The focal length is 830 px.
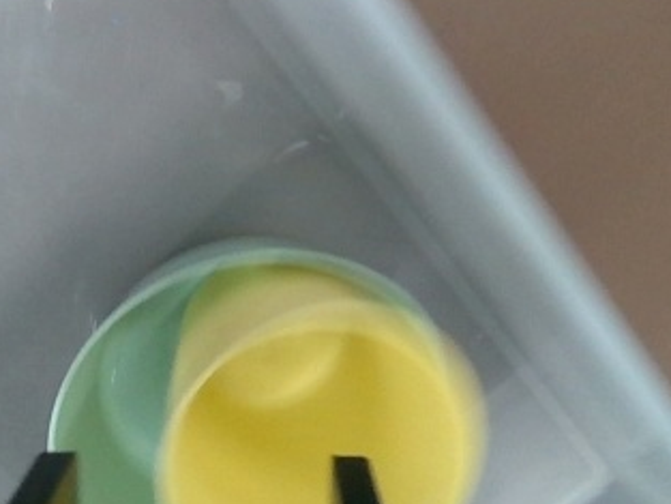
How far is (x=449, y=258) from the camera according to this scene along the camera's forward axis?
28.6cm

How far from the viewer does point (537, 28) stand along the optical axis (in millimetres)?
267

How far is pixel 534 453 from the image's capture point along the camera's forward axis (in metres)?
0.323

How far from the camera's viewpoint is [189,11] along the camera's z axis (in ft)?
0.781

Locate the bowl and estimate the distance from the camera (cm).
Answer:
[125, 389], 27.3 cm

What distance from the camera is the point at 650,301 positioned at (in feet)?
1.024

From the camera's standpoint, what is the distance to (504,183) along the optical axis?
0.282m

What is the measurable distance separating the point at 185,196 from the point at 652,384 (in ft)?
0.623

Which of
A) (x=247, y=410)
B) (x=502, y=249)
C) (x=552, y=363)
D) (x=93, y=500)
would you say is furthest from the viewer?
(x=552, y=363)

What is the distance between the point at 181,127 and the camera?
0.818ft

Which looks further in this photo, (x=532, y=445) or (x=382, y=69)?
(x=532, y=445)

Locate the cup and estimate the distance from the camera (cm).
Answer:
(314, 457), 24.1 cm

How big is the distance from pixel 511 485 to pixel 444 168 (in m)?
0.128

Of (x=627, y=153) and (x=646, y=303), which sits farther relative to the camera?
(x=646, y=303)

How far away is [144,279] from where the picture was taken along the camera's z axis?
0.264 m

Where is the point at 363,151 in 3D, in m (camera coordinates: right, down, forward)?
(0.008, -0.032, 0.266)

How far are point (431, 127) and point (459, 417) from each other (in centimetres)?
10.4

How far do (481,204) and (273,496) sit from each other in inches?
4.67

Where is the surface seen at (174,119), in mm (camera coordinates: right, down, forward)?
(-49, -41, 248)
